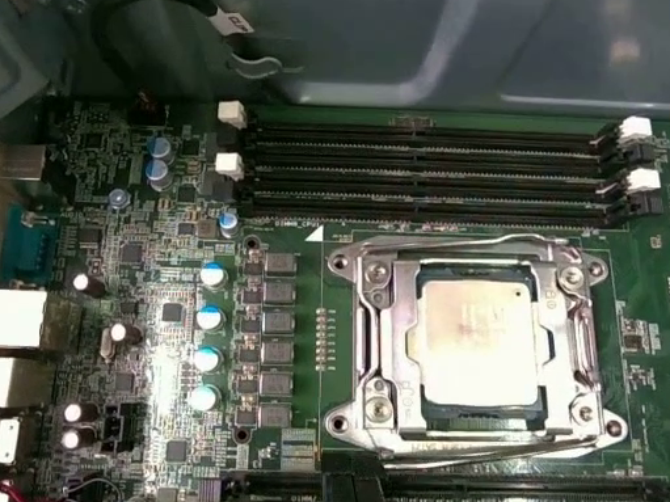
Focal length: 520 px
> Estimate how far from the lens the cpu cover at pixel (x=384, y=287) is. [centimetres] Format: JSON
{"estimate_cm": 18.3}
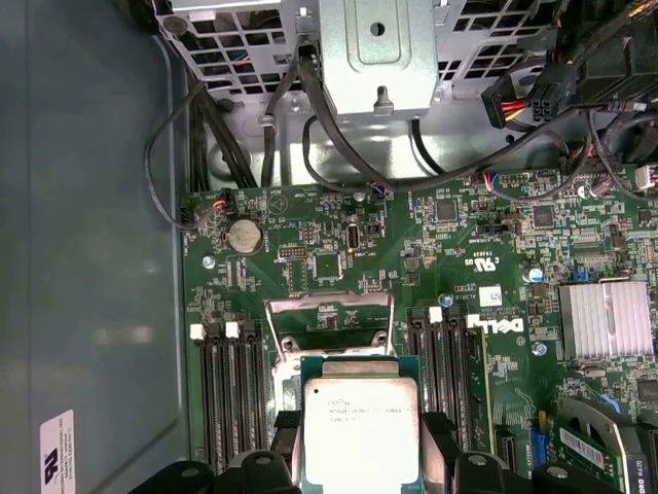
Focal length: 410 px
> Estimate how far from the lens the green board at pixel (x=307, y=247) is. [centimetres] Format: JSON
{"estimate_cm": 24.8}
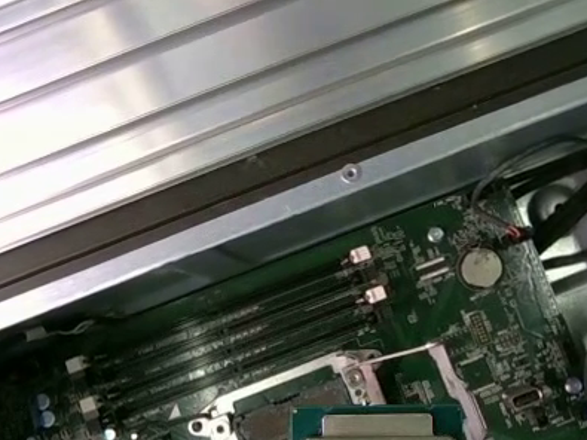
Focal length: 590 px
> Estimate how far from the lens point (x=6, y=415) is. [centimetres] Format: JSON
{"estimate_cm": 30.1}
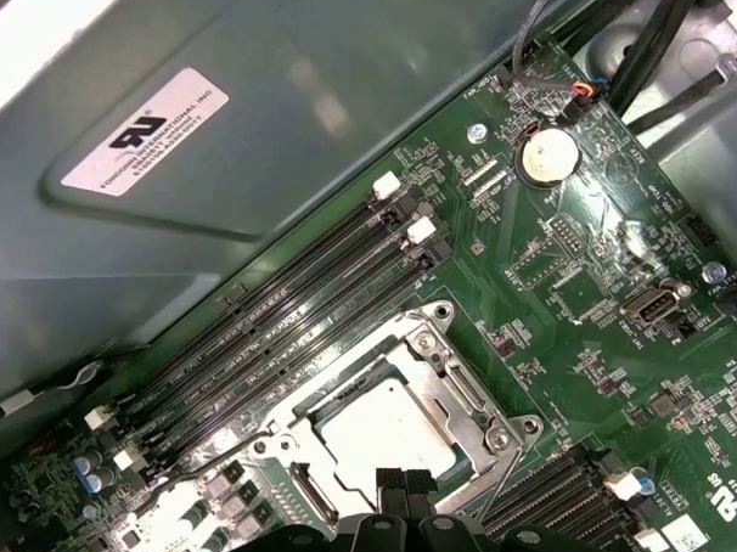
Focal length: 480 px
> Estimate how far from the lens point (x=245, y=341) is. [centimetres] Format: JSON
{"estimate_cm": 19.7}
